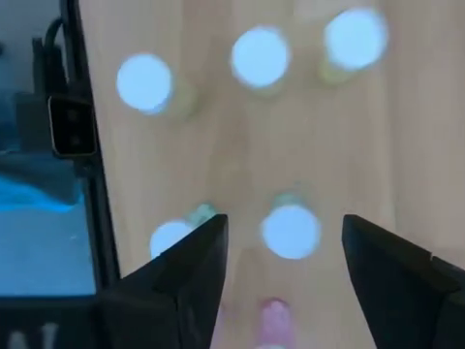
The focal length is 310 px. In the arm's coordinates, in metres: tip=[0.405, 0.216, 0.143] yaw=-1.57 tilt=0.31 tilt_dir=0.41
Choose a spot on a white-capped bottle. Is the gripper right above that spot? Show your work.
White-capped bottle: at (291, 233)
Spot straight below the gripper: (293, 207)
Gap right in the image ≈ -0.001 m
Gap up in the image ≈ -0.013 m
Image right, in the arm's axes = (cos(yaw), sin(yaw)) = (cos(-1.57), sin(-1.57)) = (0.001, -1.000)
Image up, in the arm's axes = (-sin(yaw), cos(yaw)) = (1.000, 0.001)
Move = gap right × image right + gap up × image up = -0.001 × (0.001, -1.000) + (-0.013) × (1.000, 0.001) = (-0.013, 0.001) m
Target = tip + move = (0.405, 0.216) + (-0.013, 0.001) = (0.392, 0.217) m
Length of the move = √((-0.013)² + 0.001²) = 0.013 m
Lined up (within 0.02 m)? 0.013 < 0.02, so yes
